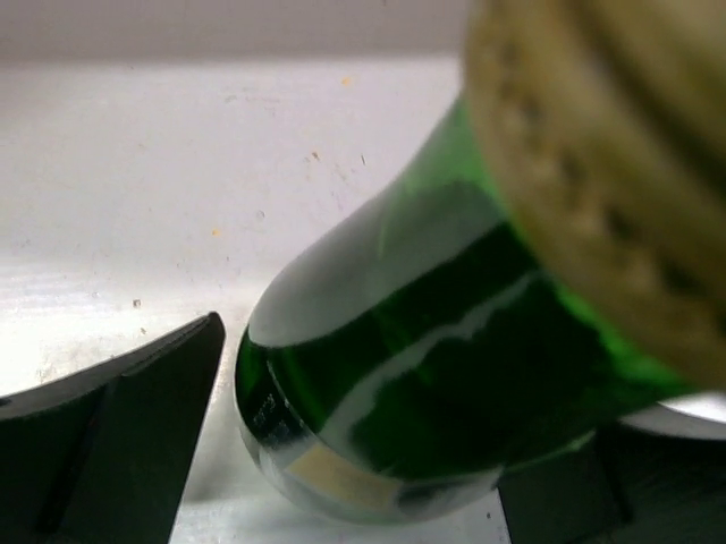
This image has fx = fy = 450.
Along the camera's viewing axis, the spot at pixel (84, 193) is 19.2 centimeters out.
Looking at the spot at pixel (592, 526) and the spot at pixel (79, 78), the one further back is the spot at pixel (79, 78).
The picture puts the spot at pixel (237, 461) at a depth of 16.6 centimeters.
